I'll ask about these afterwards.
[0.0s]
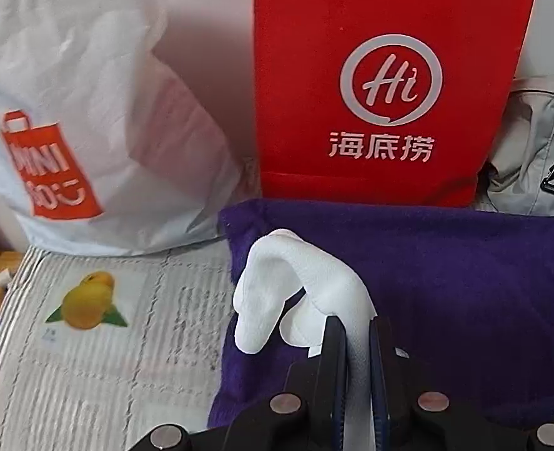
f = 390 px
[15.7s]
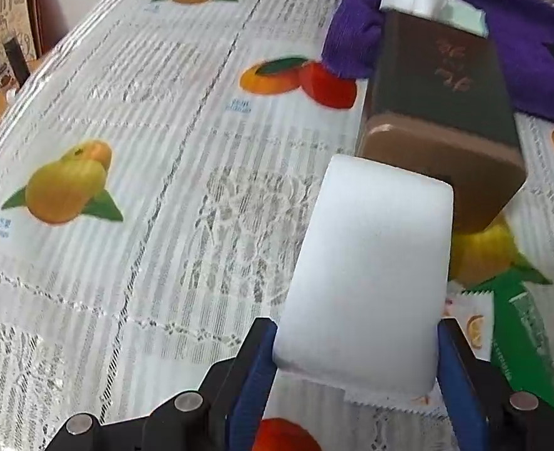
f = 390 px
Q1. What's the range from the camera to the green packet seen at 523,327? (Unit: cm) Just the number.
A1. 15.9

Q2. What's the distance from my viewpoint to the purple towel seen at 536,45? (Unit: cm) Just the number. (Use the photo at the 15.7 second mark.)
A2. 32.0

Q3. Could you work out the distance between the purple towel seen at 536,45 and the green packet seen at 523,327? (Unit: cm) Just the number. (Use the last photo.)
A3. 34.1

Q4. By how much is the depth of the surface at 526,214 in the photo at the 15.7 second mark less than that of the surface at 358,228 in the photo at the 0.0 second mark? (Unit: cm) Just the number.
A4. 15.3

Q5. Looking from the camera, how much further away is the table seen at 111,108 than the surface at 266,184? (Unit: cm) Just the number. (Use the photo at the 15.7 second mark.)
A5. 3.3

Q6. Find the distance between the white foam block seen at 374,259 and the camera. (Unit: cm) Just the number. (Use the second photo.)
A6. 11.9

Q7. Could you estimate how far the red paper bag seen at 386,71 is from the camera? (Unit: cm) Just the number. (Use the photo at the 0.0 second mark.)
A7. 28.5

